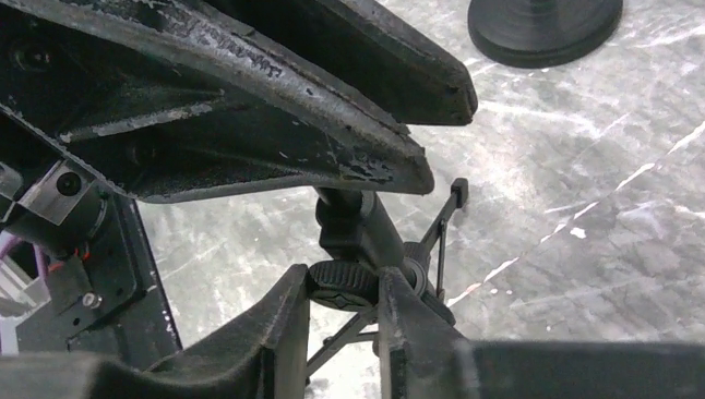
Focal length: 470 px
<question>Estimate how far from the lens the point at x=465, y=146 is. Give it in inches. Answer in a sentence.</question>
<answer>From the viewpoint of this photo, the point at x=465, y=146 is 12.9 in away.</answer>
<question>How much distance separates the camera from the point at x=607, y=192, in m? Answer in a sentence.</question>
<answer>The point at x=607, y=192 has a depth from the camera of 0.279 m.</answer>
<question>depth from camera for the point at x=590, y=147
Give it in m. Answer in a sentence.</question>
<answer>The point at x=590, y=147 lies at roughly 0.296 m from the camera.</answer>
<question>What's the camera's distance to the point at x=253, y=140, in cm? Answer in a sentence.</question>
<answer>The depth of the point at x=253, y=140 is 10.2 cm.</answer>
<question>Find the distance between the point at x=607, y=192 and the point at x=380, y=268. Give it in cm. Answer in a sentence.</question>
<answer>The distance from the point at x=607, y=192 to the point at x=380, y=268 is 19.9 cm.</answer>
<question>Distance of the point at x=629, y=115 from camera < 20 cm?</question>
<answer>no</answer>
